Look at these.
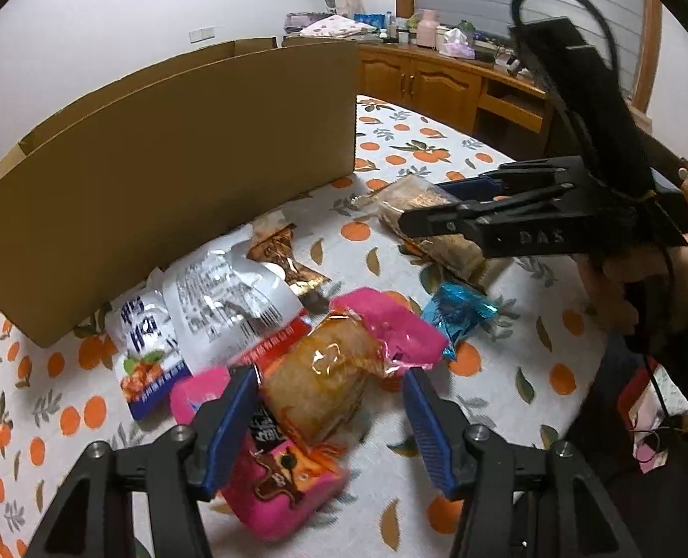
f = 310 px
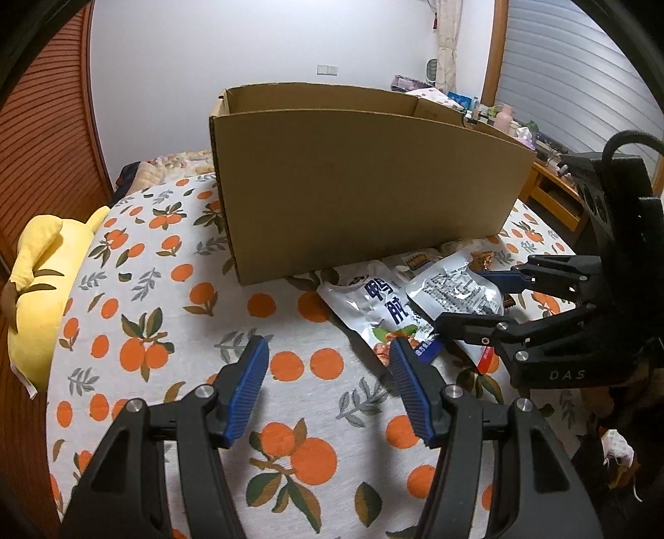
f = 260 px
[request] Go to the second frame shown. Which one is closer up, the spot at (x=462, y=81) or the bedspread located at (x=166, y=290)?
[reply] the bedspread located at (x=166, y=290)
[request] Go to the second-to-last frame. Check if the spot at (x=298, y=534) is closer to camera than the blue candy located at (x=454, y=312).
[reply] yes
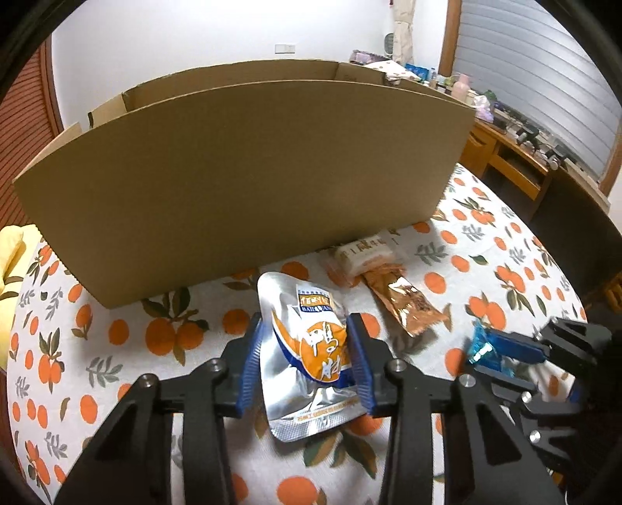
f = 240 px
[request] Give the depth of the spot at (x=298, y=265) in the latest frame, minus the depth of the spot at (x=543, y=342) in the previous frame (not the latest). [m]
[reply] 0.075 metres
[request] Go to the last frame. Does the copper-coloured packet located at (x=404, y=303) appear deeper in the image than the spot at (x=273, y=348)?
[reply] yes
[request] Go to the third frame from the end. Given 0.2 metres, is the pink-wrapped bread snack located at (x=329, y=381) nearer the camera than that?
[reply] yes
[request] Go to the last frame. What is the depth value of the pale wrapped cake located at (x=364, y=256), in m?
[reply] around 0.163 metres
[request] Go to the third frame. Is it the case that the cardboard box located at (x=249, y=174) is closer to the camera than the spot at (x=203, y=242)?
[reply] yes
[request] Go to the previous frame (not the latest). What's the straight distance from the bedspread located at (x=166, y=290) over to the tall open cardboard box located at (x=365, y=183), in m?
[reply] around 0.168 metres
